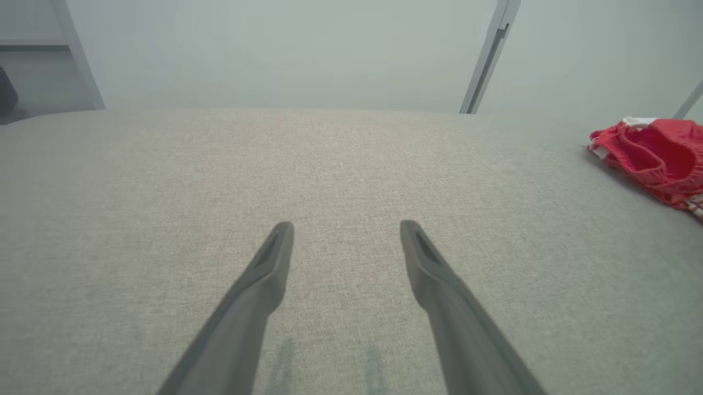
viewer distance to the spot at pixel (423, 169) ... 28.7 centimeters
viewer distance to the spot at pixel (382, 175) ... 26.9 centimeters
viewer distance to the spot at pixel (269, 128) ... 33.4 centimeters
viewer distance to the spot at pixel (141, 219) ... 19.9 centimeters
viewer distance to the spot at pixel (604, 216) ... 26.5 centimeters
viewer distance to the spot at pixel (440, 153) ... 31.7 centimeters
